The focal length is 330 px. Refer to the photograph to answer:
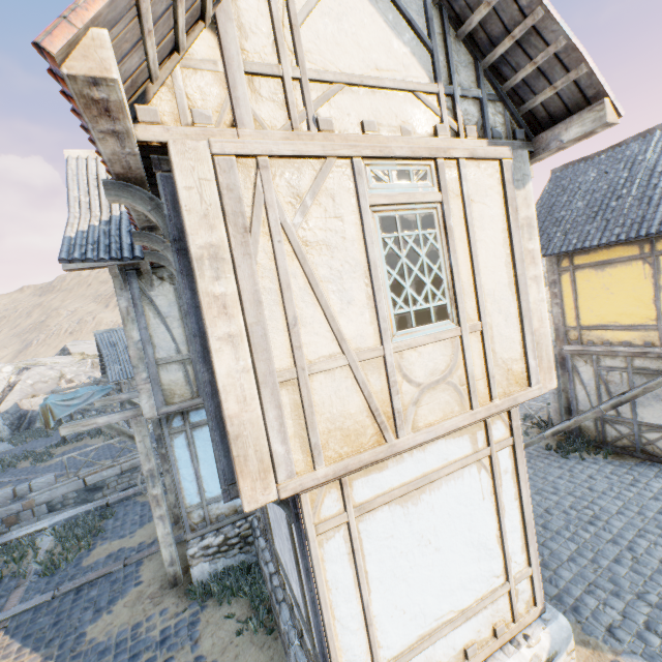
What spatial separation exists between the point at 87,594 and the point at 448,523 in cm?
878

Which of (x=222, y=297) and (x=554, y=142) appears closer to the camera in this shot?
(x=222, y=297)

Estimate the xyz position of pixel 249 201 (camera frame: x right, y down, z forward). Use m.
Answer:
(-0.67, -1.08, 2.75)

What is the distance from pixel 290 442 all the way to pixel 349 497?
0.96 m

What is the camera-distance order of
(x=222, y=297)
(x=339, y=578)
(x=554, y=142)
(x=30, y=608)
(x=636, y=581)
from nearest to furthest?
(x=222, y=297), (x=339, y=578), (x=554, y=142), (x=636, y=581), (x=30, y=608)

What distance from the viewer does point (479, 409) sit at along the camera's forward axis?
3.70m

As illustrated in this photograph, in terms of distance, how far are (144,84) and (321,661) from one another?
5.54m

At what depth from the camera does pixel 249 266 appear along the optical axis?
2.71 metres

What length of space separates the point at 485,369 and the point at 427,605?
2.74 m

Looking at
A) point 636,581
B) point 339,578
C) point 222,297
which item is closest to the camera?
point 222,297

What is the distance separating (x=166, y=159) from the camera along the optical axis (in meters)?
2.73

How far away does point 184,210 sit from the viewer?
255 centimetres

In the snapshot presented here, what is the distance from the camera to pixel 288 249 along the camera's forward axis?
2879mm

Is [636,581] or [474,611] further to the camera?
[636,581]

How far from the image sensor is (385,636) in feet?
11.5

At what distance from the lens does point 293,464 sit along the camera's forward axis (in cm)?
287

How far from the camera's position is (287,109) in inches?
117

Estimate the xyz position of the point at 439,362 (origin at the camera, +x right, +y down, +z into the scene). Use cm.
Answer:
(116, 34, 354)

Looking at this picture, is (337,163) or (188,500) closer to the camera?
(337,163)

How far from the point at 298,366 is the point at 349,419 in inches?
28.8

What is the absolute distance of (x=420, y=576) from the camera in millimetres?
3697

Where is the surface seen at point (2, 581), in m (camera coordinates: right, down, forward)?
(-8.49, 6.48, 8.55)

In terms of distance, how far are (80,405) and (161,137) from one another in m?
20.9
